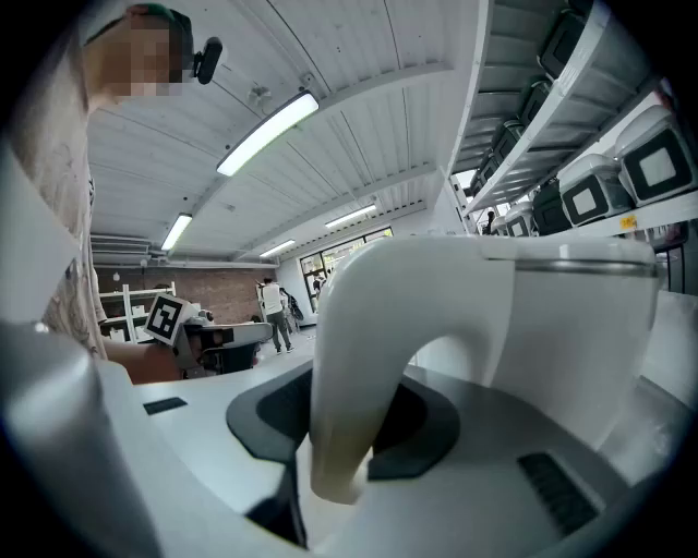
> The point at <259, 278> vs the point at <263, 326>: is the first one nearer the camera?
No.
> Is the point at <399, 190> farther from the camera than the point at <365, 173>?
Yes.
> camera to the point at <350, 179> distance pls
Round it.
2.8m.
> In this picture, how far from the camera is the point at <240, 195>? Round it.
2.2m.
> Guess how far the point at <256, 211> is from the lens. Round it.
2.8m.
